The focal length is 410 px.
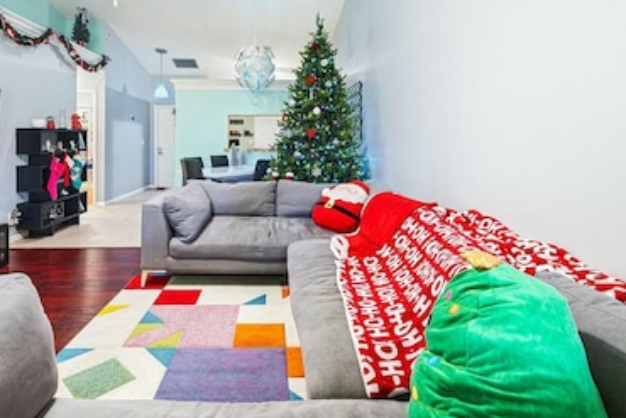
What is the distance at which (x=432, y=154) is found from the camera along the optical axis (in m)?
2.62

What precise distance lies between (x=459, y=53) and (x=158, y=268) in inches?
97.5

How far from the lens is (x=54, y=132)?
4.63 m

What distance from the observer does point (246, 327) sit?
8.02 feet

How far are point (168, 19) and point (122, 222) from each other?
3.30 metres

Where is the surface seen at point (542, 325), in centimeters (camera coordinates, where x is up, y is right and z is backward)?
(-20, 39, -78)

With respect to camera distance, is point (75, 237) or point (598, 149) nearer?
point (598, 149)

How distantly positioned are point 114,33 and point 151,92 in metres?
2.90

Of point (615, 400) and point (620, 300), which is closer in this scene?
point (615, 400)

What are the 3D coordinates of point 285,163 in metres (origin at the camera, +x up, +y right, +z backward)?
(0.53, -0.34, -4.45)

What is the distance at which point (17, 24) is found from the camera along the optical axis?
4.02 metres

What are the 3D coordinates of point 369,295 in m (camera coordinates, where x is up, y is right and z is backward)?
(-0.35, 0.23, -1.83)

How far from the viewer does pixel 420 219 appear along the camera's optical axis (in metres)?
2.08

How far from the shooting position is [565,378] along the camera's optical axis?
760 millimetres

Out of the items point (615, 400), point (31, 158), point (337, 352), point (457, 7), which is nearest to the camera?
point (615, 400)

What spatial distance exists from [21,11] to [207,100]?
488 cm

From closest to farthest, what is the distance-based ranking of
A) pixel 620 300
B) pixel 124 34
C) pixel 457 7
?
pixel 620 300 < pixel 457 7 < pixel 124 34

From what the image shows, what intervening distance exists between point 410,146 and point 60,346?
8.29 ft

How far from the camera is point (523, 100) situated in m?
1.64

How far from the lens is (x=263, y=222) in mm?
3461

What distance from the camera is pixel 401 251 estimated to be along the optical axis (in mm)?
2072

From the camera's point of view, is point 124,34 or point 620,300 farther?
point 124,34

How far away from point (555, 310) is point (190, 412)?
0.84 m
